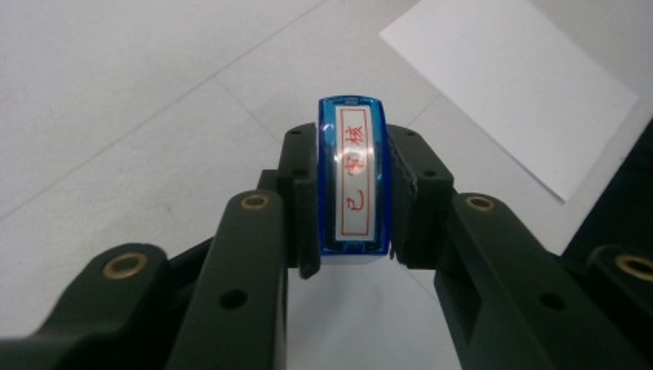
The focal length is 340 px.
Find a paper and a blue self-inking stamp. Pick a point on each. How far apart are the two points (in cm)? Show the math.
Paper: pixel (485, 48), depth: about 21.3 cm
Blue self-inking stamp: pixel (354, 193), depth: about 9.4 cm
Difference in the image plane: about 13.0 cm
Depth difference = 21.3 - 9.4 = 11.9 cm
Total distance = sqrt(difference in the image plane^2 + depth difference^2) = sqrt(13.0^2 + 11.9^2) = 17.6 cm
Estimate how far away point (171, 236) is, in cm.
15.0
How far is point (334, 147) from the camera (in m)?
0.096
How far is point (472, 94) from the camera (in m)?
0.200
